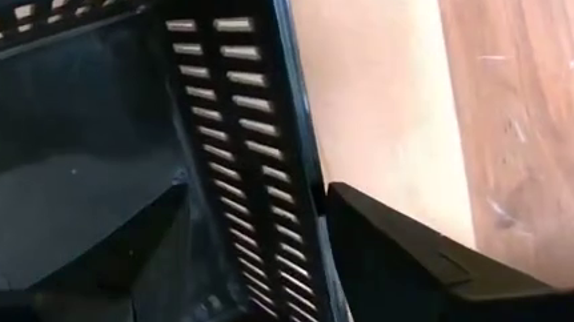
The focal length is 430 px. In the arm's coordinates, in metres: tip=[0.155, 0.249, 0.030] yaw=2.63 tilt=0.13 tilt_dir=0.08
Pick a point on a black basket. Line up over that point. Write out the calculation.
Black basket: pixel (28, 153)
Going straight down, the gripper lands at: (265, 180)
Error right in the image ≈ -0.076 m
Error up in the image ≈ -0.004 m
Image right, in the arm's axes = (cos(yaw), sin(yaw)) = (cos(2.63), sin(2.63)) = (-0.872, 0.490)
Image up, in the arm's axes = (-sin(yaw), cos(yaw)) = (-0.490, -0.872)
Move = error right × image right + error up × image up = -0.076 × (-0.872, 0.490) + (-0.004) × (-0.490, -0.872) = (0.068, -0.034) m
Target = tip + move = (0.155, 0.249) + (0.068, -0.034) = (0.223, 0.215) m
Length of the move = √(0.068² + (-0.034)²) = 0.076 m
Lined up before the move (within 0.02 m)? 0.076 ≥ 0.02, so no
